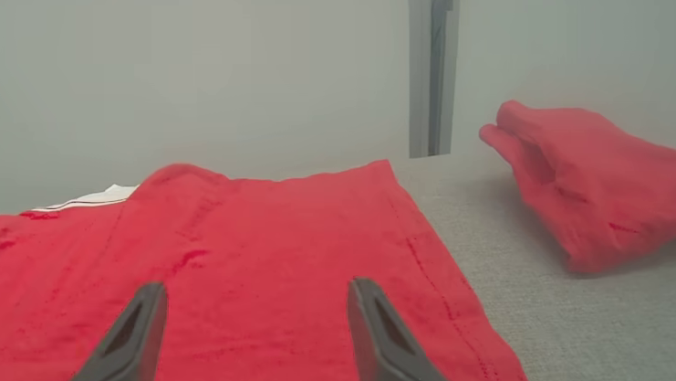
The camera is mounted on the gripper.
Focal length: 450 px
Q1. Which is closer: the spot at pixel (131, 7), the garment located at (214, 254)? Use a full sentence.
A1. The nearer to the camera, of the spot at pixel (131, 7) and the garment located at (214, 254), is the garment located at (214, 254).

Q2. Which is closer: the spot at pixel (332, 90), the spot at pixel (143, 333)? Use a full sentence.
A2. The nearer to the camera, of the spot at pixel (332, 90) and the spot at pixel (143, 333), is the spot at pixel (143, 333).

Q3. Which is closer: the spot at pixel (418, 172), the spot at pixel (195, 125)? Use a full sentence.
A3. The nearer to the camera, of the spot at pixel (418, 172) and the spot at pixel (195, 125), is the spot at pixel (418, 172).

